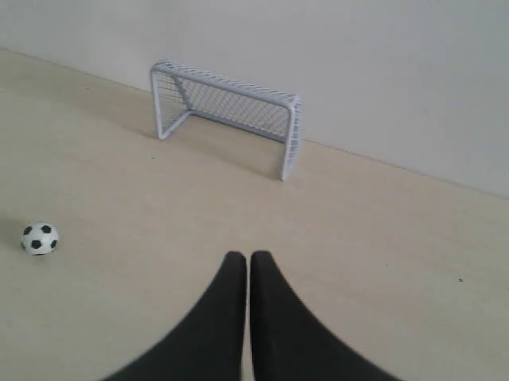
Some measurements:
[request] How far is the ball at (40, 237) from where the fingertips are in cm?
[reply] approx 36.2 cm
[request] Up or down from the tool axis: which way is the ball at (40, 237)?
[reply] down
